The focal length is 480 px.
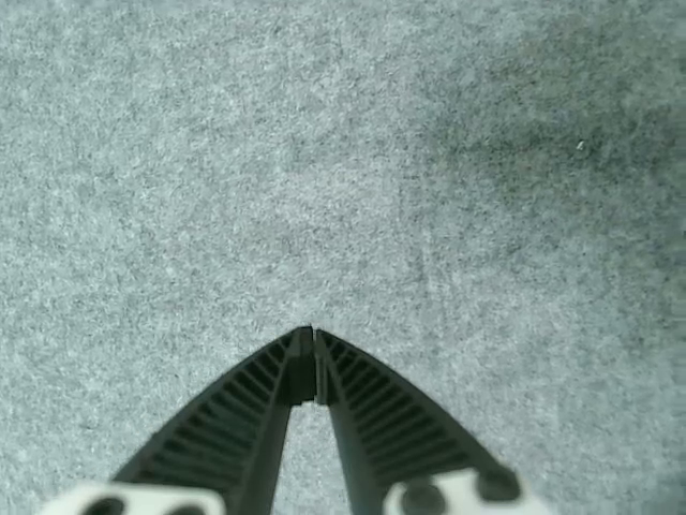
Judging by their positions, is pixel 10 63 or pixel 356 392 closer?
pixel 356 392

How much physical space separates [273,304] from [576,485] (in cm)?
16.6

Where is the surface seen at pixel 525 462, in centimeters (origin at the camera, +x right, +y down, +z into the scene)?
(8.5, 9.5, 22.5)

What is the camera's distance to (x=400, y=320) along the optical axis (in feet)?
0.78

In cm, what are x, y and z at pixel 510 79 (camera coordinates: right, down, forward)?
(7.5, -7.9, 21.5)

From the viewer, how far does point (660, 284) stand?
206 millimetres

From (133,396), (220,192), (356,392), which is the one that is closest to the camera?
(356,392)

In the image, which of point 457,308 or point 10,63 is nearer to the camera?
point 457,308

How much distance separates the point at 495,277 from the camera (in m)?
0.22

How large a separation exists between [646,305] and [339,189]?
14.6 centimetres

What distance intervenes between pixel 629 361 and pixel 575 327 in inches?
1.02

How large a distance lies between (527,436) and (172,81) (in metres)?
0.25

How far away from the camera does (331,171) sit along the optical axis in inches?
9.42

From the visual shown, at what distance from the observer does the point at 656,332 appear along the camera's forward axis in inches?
8.17

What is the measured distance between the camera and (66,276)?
0.954 feet

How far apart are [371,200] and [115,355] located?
178 mm

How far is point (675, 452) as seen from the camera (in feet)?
0.68

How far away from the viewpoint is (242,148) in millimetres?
252

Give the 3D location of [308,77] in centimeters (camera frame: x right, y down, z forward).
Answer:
(-1.6, -9.0, 24.1)

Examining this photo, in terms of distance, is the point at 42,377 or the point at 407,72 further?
the point at 42,377

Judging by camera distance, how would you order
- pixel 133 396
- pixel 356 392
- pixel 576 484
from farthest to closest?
pixel 133 396 > pixel 576 484 > pixel 356 392

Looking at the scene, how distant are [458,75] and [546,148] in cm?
5.1

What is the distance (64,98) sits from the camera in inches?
11.05
